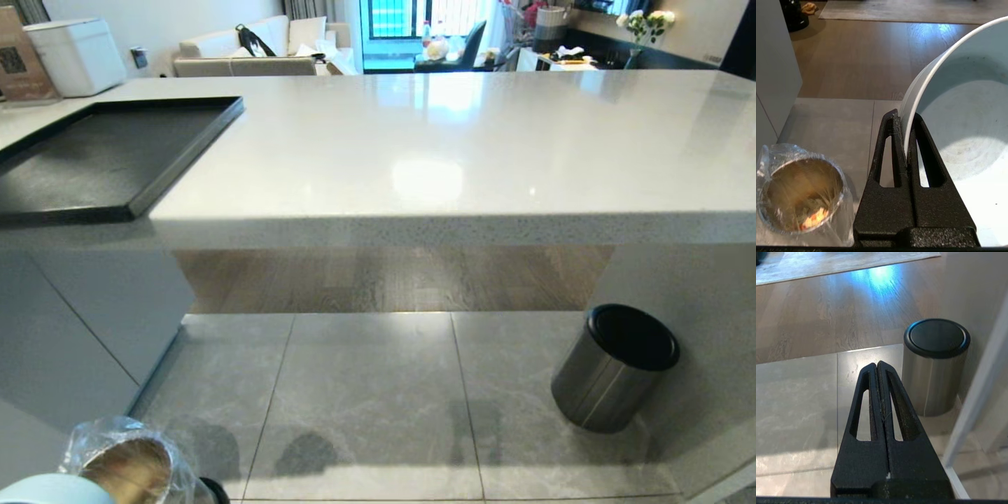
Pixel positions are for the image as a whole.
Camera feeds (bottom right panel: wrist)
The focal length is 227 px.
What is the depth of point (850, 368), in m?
1.106
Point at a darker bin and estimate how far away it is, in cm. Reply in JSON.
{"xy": [933, 364], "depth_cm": 70.5}
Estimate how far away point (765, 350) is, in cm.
127.9
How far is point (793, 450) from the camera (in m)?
0.862
